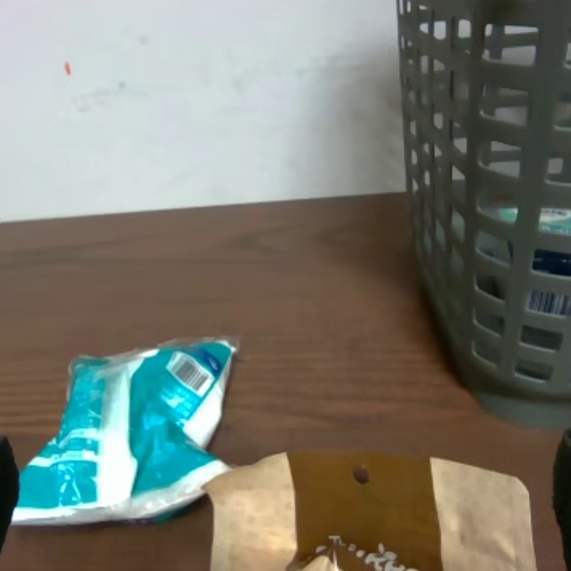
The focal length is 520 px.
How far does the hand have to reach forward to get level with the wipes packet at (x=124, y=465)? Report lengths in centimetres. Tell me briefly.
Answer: It's 12.2cm.
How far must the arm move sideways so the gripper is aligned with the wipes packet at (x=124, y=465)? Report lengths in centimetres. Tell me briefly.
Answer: It's 6.8cm to the left.
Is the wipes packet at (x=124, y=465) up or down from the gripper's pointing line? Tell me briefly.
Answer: The gripper should go down.
